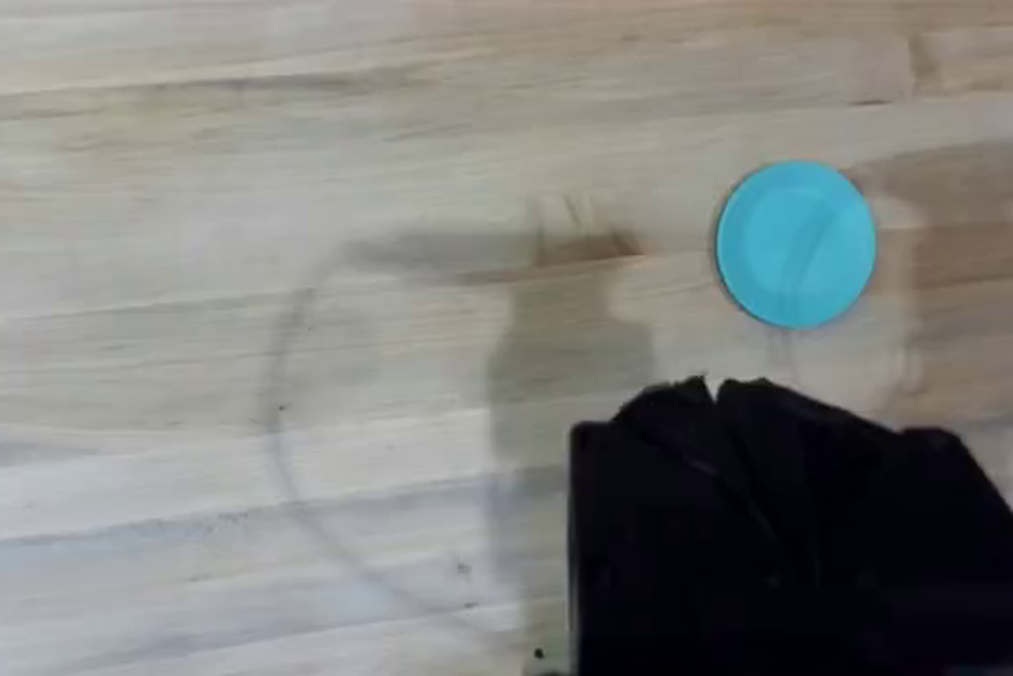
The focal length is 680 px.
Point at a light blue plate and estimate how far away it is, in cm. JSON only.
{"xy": [794, 228], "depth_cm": 47.8}
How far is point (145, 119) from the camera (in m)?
0.43
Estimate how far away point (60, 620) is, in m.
0.44
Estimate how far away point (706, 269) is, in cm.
47.7
